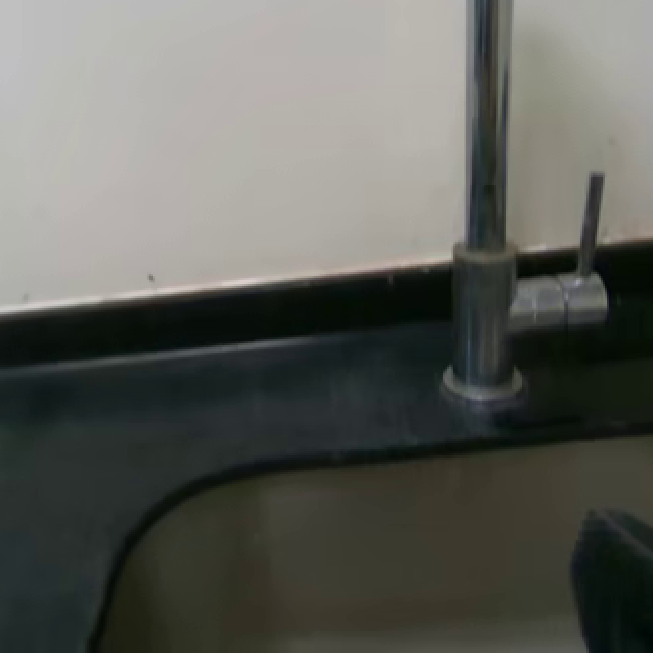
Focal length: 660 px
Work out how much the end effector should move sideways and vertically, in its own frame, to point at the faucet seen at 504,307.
right 14.8 cm, down 12.1 cm
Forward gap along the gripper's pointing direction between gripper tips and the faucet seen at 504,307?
approximately 28.5 cm
